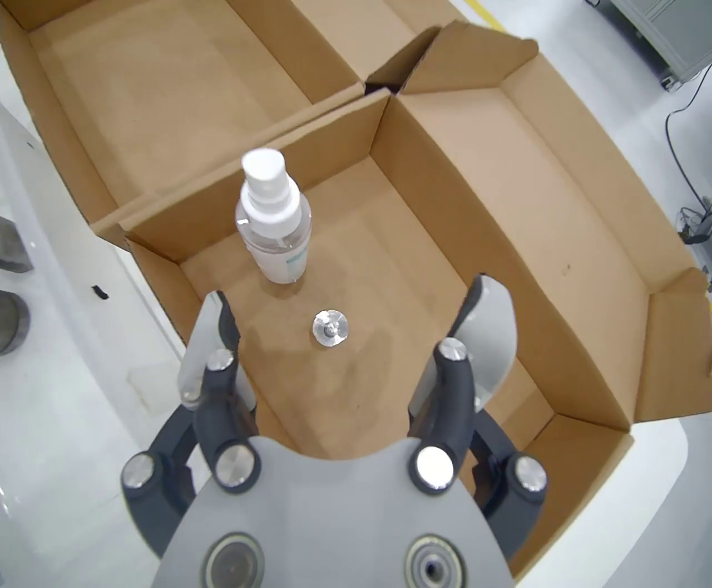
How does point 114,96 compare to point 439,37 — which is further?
point 114,96

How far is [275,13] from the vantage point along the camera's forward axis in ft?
0.724

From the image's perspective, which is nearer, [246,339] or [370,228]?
[246,339]

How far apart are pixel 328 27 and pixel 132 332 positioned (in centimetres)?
29.1

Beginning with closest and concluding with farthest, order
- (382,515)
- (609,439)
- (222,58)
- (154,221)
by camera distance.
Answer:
(382,515) → (154,221) → (609,439) → (222,58)

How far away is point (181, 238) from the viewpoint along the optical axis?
7.46 inches

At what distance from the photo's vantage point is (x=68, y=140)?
0.195 metres

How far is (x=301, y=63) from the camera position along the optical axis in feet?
0.770

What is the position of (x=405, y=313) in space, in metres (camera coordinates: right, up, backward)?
(0.052, -0.026, -0.234)

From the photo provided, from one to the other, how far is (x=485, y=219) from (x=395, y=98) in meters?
0.113

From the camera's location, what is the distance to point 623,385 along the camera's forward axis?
0.187 m

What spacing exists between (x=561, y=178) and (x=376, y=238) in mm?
225

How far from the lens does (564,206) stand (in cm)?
24.9

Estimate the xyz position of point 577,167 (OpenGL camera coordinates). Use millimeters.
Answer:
(267, 134, -285)

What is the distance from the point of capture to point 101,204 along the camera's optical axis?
183mm

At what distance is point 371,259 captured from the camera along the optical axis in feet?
0.781

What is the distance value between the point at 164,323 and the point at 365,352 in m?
0.163
